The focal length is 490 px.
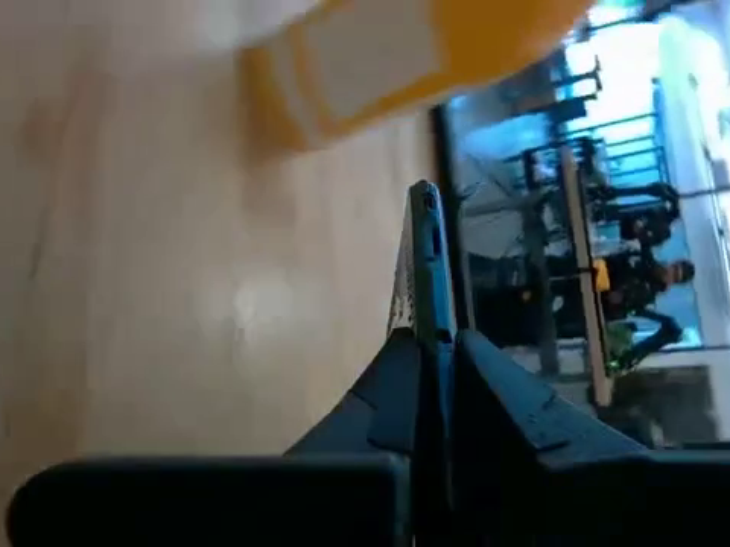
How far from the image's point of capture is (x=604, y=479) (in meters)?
0.039

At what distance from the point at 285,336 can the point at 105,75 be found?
15.9 cm

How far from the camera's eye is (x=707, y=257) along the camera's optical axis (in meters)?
3.212

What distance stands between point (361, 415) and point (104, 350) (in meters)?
0.165

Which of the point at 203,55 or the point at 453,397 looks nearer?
the point at 453,397

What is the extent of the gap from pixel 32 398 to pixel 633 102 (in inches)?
159.53

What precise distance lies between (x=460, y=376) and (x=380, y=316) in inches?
12.78

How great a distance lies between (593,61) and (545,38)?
13.194 feet

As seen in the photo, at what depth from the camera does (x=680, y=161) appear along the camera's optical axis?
3.302 metres

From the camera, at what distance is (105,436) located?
0.634 feet

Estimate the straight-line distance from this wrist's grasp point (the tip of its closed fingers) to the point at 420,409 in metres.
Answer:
0.035

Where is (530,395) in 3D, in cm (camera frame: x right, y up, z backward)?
(2.5, -1.8, -7.2)

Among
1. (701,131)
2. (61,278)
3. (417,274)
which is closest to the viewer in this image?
(417,274)

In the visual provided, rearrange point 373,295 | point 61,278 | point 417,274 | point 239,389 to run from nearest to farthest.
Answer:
point 417,274 < point 61,278 < point 239,389 < point 373,295

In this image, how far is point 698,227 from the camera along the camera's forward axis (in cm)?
322.9

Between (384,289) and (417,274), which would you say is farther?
(384,289)

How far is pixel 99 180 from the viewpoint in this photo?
0.688ft

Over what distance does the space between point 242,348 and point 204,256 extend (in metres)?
0.052

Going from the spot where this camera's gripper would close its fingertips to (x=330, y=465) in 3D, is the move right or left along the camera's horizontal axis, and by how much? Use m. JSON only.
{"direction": "left", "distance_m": 0.021}

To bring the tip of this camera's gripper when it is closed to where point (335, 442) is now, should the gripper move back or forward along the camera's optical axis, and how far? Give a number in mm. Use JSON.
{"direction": "back", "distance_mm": 47}

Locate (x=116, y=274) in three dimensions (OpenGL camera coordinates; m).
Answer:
(-0.101, 0.000, -0.209)

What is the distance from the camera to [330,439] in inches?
2.43

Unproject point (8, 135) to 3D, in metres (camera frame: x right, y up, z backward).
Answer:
(-0.125, 0.049, -0.182)

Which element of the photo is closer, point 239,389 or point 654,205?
point 239,389

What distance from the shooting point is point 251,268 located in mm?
282

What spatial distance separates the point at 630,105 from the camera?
3.435 meters

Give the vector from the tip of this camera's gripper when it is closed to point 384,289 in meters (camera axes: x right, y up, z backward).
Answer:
(-0.001, 0.004, -0.317)
